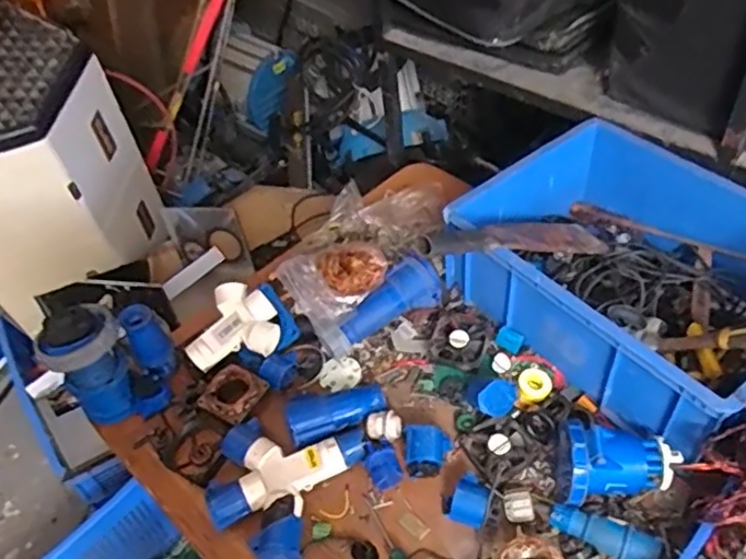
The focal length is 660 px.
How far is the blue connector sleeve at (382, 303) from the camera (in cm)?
102.1
